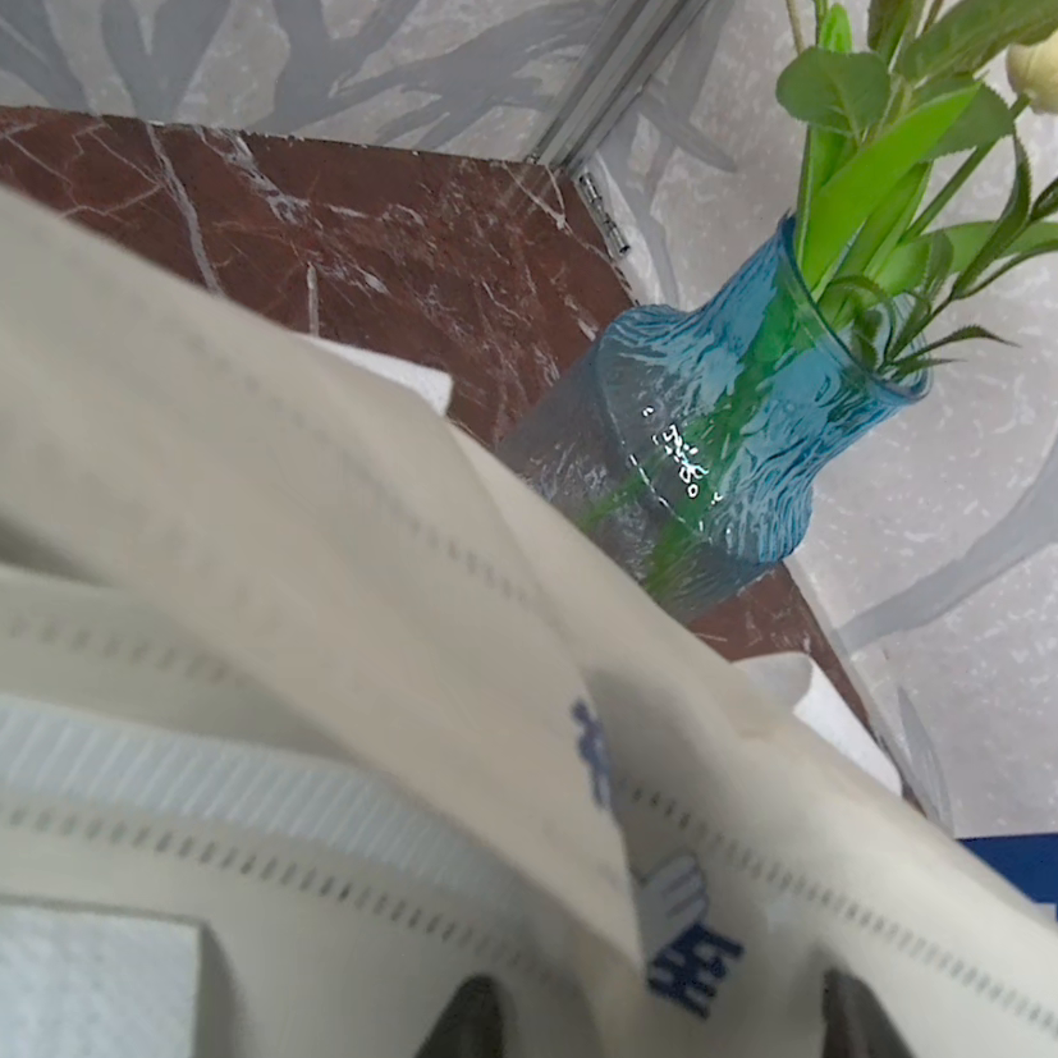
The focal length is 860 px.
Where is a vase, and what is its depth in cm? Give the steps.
Location: (699, 415)
Edge pixels: (619, 316), (811, 492)
Apparent size = sqrt((811 - 619)^2 + (492 - 316)^2) = 260 px
Real size: about 10.6 cm
Distance = focal length * real size / apparent size = 860 * 10.6 / 260 = 35.1 cm
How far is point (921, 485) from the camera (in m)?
0.539
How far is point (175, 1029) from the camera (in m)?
0.076
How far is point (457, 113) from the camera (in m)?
0.567
